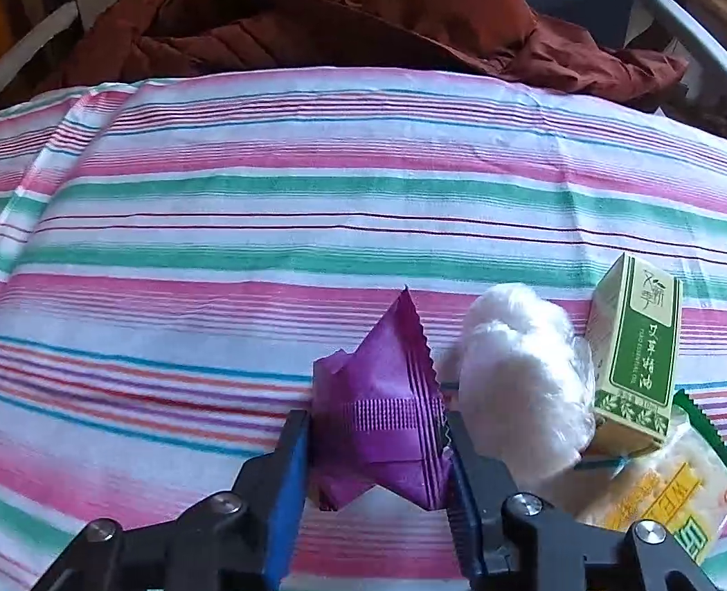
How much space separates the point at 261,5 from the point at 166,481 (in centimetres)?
39.3

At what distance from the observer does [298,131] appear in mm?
225

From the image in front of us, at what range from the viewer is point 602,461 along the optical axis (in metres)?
0.134

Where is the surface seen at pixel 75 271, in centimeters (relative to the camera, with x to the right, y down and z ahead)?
(-14.8, -1.4, 18.3)

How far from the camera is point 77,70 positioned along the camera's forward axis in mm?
352

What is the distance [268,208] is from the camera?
0.197 meters

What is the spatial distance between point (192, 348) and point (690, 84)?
4.139 ft

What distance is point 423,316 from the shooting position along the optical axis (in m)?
0.166

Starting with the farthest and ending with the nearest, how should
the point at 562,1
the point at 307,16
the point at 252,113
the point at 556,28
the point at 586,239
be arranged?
the point at 562,1 > the point at 556,28 > the point at 307,16 > the point at 252,113 > the point at 586,239

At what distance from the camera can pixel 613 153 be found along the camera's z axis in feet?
0.705

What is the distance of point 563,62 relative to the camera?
0.985ft

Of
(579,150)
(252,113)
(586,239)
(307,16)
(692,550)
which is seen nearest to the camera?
(692,550)

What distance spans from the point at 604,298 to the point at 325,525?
0.133m

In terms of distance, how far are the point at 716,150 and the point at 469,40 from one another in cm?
22.1

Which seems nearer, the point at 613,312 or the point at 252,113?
the point at 613,312

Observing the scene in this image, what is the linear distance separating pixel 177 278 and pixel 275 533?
13.6cm

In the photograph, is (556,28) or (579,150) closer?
(579,150)

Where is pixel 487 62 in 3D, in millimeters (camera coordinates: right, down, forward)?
(101, -193, 303)

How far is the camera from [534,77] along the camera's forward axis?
262 mm

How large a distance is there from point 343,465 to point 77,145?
30.1 centimetres

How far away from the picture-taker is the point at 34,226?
212mm

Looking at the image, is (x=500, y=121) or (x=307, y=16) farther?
(x=307, y=16)

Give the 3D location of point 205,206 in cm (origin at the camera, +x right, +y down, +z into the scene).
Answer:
(-7.8, -4.5, 19.9)
